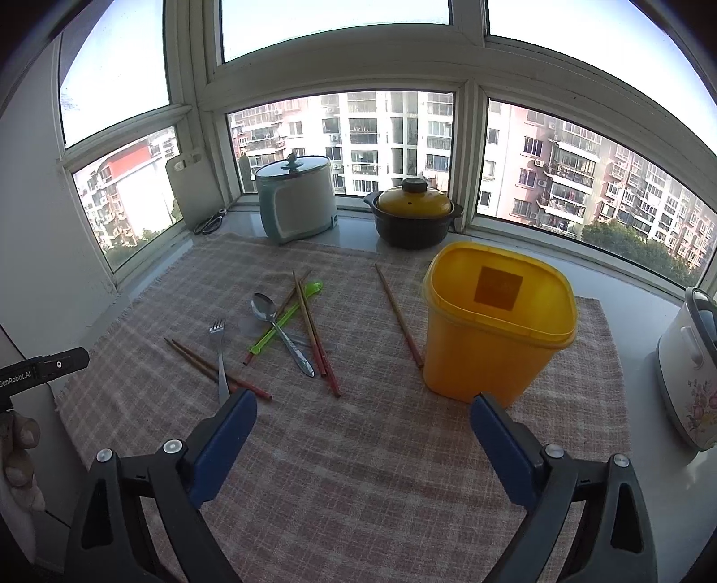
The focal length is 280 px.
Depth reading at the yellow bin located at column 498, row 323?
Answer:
18.6 centimetres
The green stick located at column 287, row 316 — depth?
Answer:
39.4 centimetres
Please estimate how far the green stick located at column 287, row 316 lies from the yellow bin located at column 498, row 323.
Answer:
29.5 centimetres
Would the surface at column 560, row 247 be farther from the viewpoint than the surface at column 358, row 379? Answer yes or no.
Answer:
yes
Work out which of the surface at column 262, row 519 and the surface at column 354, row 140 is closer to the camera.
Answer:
the surface at column 262, row 519
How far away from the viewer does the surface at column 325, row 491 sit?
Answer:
22.6 centimetres
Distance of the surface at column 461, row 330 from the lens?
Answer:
20.5 centimetres
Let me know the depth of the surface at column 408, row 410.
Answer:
28.8 centimetres
